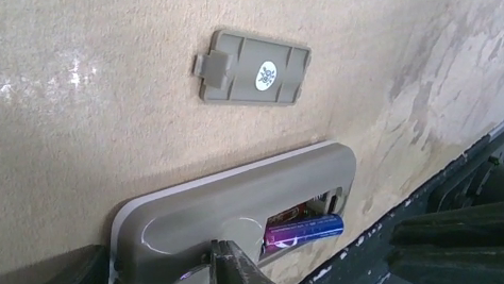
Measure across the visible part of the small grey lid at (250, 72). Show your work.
True size ≈ 2.4 cm
Opposite edges: (246, 103), (255, 36)
Size in pixels = √((255 - 246)² + (103 - 36)²) = 68 px
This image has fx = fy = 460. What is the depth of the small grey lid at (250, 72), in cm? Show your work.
Distance from the camera = focal length · true size / size in pixels = 460 · 2.4 / 68 = 16.2 cm
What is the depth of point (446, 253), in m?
0.170
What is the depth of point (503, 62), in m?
0.393
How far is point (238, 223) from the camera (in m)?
0.165
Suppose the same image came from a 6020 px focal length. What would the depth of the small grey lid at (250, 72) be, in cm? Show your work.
Distance from the camera = focal length · true size / size in pixels = 6020 · 2.4 / 68 = 212.5 cm
